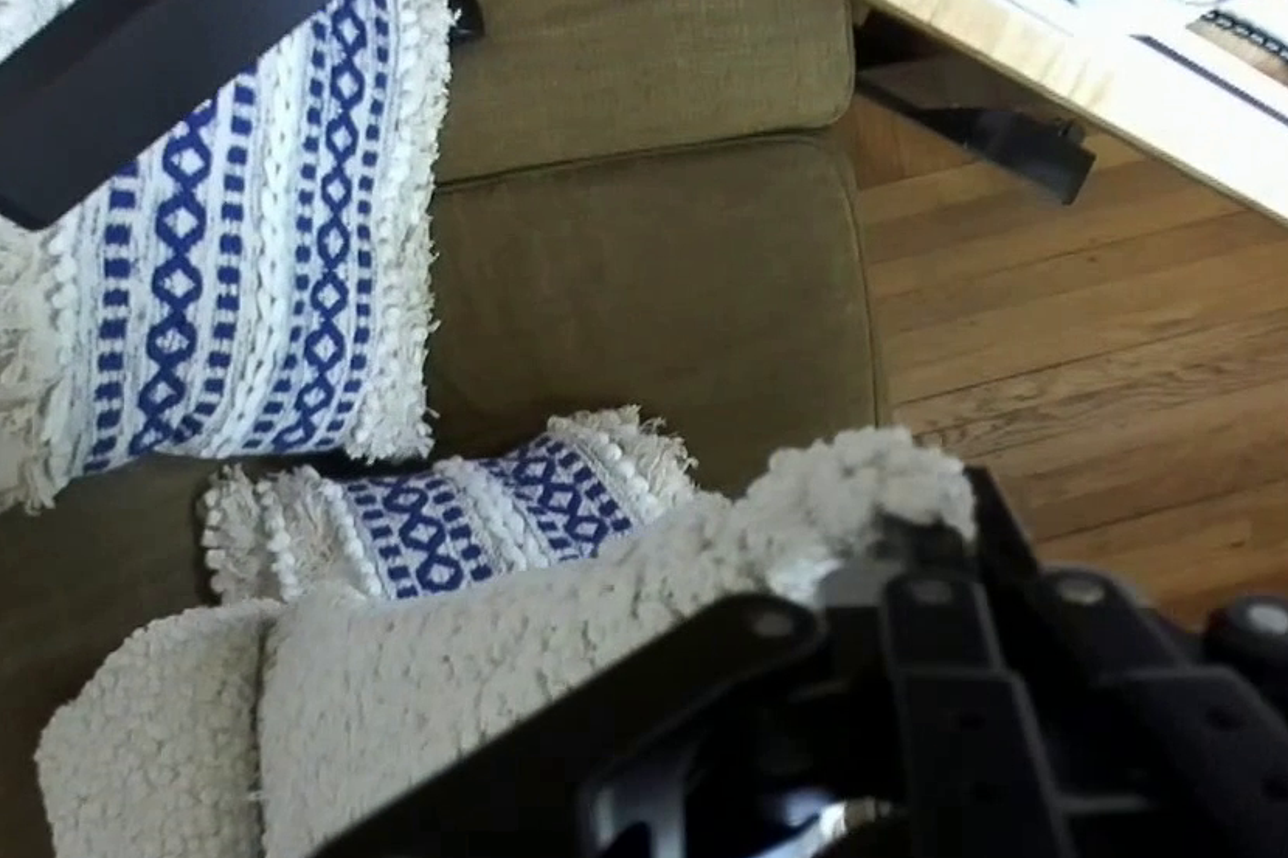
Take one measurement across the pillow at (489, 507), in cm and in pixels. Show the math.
Physical size ~ 41.7 cm
Endpoints: (206, 552), (689, 476)
Size in pixels = sqrt((689 - 206)**2 + (552 - 476)**2) = 489 px
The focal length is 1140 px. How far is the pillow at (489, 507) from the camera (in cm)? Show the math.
Depth = focal length * physical size / size in pixels = 1140 * 41.7 / 489 = 97.2 cm
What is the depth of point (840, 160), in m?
1.128
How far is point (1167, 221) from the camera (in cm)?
167.8
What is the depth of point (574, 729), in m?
0.103
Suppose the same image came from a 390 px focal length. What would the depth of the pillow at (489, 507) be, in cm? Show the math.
Depth = focal length * physical size / size in pixels = 390 * 41.7 / 489 = 33.3 cm
